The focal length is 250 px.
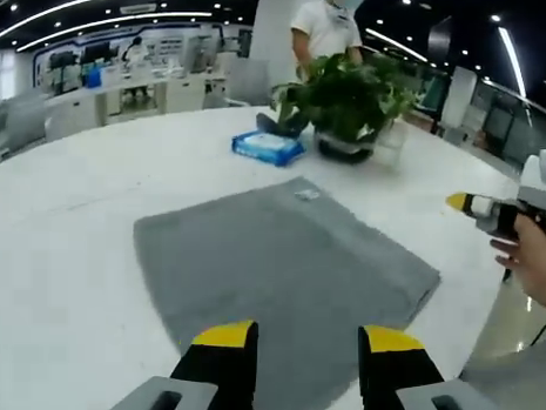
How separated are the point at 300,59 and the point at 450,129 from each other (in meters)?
2.454

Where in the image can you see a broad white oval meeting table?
(48, 255)

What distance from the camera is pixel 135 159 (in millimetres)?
566

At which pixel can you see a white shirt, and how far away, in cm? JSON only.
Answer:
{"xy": [324, 26], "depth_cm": 126.3}

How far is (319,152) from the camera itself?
0.652 m

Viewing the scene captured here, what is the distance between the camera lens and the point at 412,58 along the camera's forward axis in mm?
4226

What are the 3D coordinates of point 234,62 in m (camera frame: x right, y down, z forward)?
(-0.373, -1.246, 1.924)

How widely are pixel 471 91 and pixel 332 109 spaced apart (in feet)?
20.828

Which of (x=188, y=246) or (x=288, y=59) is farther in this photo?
(x=288, y=59)

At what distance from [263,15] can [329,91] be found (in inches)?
142.42

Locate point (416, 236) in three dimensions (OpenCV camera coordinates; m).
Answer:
(0.266, 0.057, 0.407)

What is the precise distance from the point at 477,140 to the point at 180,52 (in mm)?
7280

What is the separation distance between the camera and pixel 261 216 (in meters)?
0.411

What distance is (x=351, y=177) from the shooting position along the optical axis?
581 mm

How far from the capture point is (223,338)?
92 mm

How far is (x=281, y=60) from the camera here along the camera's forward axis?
9.547 feet

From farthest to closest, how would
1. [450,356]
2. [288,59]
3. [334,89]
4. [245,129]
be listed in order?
[288,59]
[245,129]
[334,89]
[450,356]

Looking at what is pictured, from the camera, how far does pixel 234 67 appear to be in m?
1.929

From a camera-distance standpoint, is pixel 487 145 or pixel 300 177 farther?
pixel 487 145
